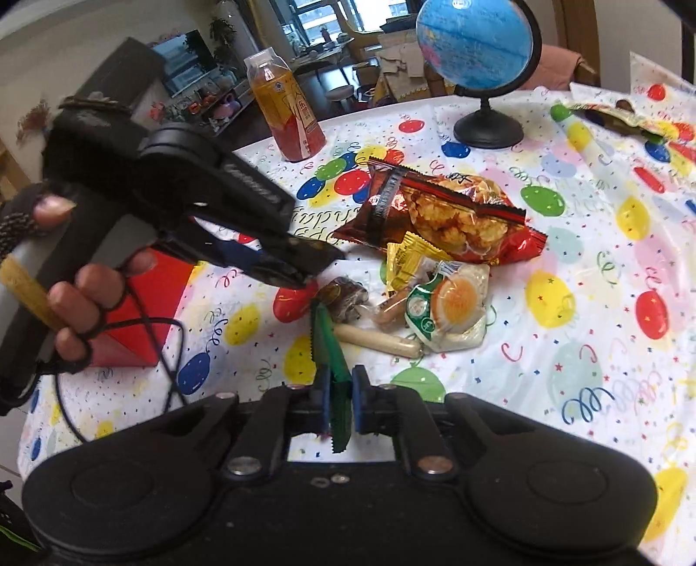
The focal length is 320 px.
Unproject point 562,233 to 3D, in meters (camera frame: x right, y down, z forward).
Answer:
(0.194, -0.055, 0.234)

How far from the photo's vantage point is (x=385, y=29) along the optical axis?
2100 millimetres

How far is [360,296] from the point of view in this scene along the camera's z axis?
0.806 feet

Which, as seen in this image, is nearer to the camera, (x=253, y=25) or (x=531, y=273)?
(x=531, y=273)

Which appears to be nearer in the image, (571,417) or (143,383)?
(571,417)

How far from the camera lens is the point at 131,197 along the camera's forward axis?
0.133 m

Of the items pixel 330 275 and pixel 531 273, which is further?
pixel 330 275

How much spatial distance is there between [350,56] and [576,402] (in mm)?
4211

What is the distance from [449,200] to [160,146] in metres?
0.180

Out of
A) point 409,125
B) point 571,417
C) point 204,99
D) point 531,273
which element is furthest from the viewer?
point 204,99

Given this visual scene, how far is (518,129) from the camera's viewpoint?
33.5 centimetres

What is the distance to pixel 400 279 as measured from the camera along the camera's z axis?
233 millimetres

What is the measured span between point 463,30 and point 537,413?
13.51 inches

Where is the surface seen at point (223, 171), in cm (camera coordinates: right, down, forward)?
(-5.3, -5.6, 13.1)

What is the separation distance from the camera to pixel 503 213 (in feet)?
0.593

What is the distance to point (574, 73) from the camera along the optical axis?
449mm

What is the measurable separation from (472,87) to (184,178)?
33.8 centimetres

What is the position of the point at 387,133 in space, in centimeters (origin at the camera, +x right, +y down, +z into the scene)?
(6.9, -24.5, 44.1)

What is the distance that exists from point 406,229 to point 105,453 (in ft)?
0.799

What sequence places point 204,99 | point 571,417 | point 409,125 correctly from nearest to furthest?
point 571,417
point 409,125
point 204,99

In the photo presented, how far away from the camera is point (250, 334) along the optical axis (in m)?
0.288

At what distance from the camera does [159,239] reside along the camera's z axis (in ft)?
0.565

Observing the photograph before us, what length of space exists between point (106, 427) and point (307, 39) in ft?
17.178
